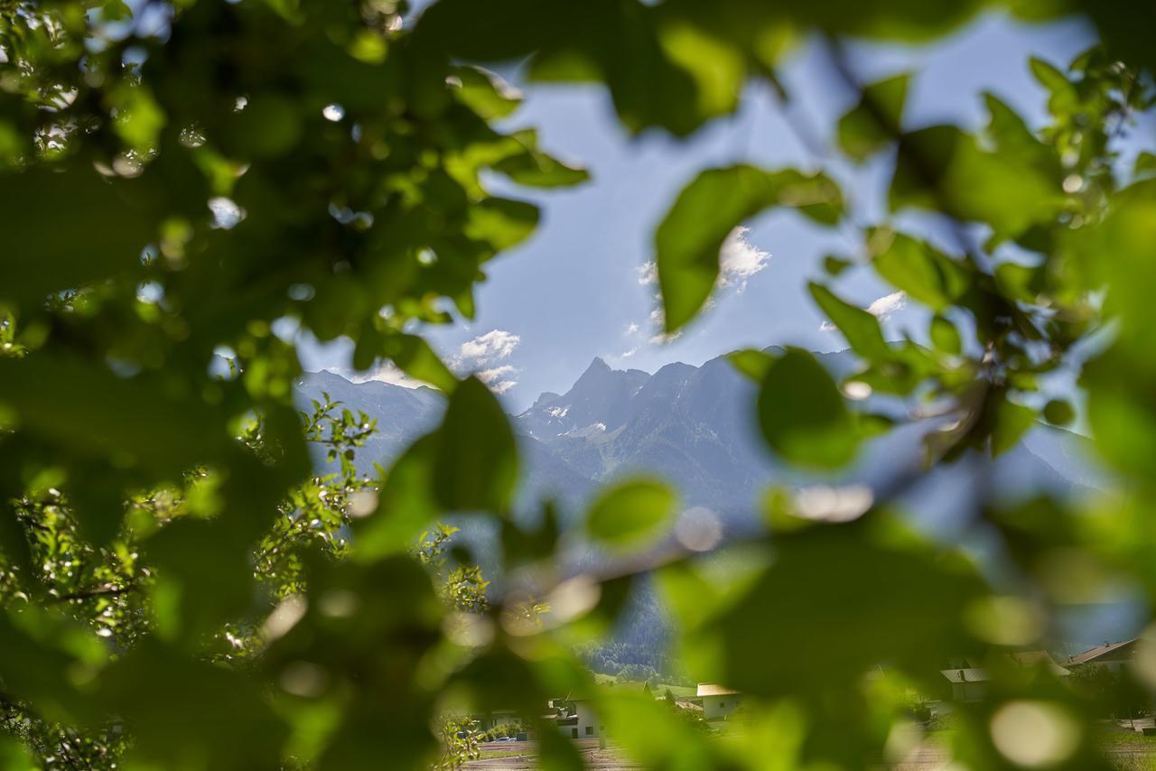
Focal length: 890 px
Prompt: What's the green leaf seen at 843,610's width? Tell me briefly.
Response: The green leaf seen at 843,610: about 39 mm.

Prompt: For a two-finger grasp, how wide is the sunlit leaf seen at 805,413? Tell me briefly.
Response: I'd say 39 mm.

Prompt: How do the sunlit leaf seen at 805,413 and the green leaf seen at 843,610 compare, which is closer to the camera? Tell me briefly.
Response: The green leaf is closest.

